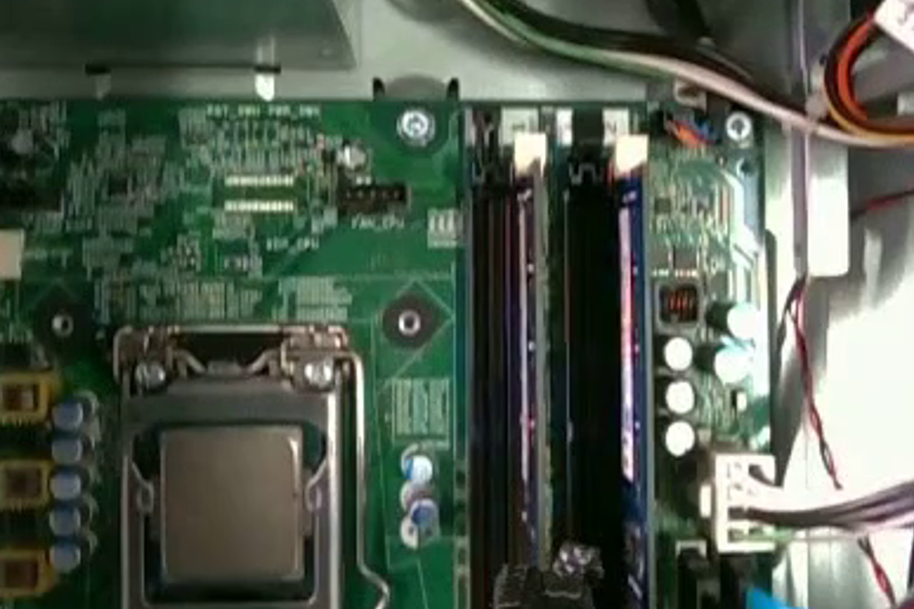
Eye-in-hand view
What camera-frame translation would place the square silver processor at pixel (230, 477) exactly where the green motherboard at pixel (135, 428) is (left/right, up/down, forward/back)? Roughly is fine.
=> left 2 centimeters, up 1 centimeter, back 0 centimeters
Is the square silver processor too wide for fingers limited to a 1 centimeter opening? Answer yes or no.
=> yes
